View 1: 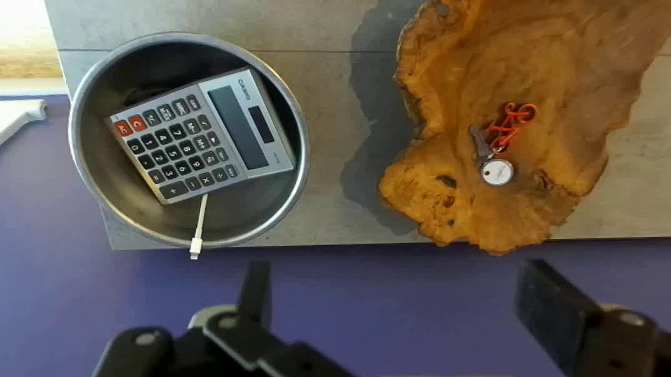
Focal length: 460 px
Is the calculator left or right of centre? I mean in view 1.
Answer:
left
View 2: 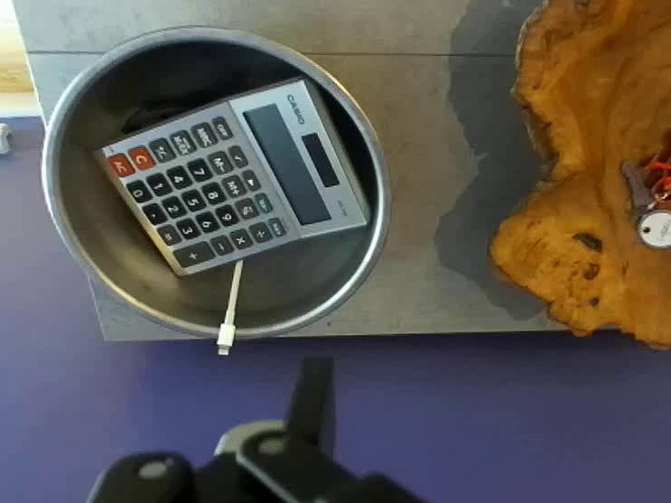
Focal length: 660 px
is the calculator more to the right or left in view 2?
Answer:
left
